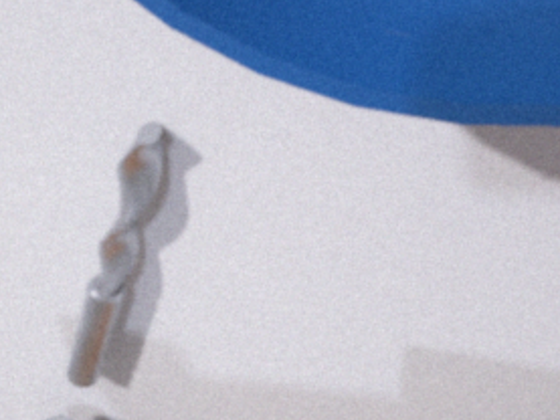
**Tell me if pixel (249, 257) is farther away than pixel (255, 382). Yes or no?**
No.

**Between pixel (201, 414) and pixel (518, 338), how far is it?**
3.9 inches.

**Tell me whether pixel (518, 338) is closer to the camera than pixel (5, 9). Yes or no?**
No.

